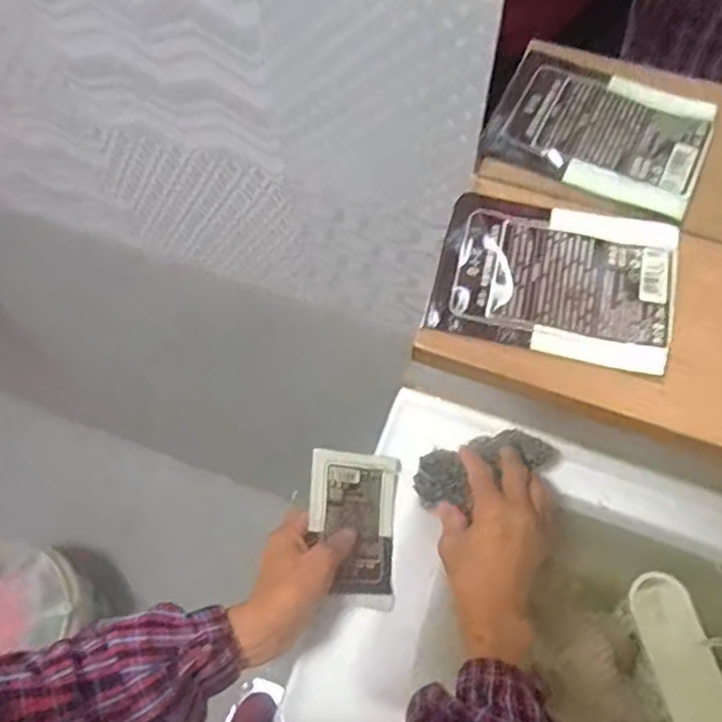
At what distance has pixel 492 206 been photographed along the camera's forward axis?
0.320 meters

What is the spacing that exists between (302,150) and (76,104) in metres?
0.165

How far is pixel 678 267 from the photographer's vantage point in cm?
29.9

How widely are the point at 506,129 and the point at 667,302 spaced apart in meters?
0.124

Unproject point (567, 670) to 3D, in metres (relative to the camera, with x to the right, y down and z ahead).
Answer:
(0.175, 0.261, 0.552)

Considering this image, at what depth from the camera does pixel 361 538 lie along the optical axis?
0.562 metres

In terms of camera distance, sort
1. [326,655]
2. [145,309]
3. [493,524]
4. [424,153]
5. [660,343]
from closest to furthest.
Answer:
[660,343], [424,153], [493,524], [326,655], [145,309]

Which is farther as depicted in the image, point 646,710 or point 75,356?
point 75,356

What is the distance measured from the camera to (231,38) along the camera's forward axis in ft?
1.111

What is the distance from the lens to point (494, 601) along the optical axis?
45.2 centimetres

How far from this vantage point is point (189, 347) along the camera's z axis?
1.502 metres

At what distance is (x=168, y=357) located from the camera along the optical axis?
4.926 feet

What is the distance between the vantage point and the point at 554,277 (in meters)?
0.300

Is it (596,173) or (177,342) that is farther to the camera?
(177,342)

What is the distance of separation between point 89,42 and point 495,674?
1.475 feet

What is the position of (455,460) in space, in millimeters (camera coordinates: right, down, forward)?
(85, 90, 587)

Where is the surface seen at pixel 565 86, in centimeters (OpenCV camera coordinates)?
(11.1, -14.9, 34.9)

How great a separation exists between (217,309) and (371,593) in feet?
3.369

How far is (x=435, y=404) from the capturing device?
0.619 meters

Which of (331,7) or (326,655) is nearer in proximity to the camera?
(331,7)

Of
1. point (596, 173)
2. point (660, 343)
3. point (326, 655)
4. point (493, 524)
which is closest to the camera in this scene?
point (660, 343)

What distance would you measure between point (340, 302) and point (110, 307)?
106.2 centimetres

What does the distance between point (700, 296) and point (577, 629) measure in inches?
14.96
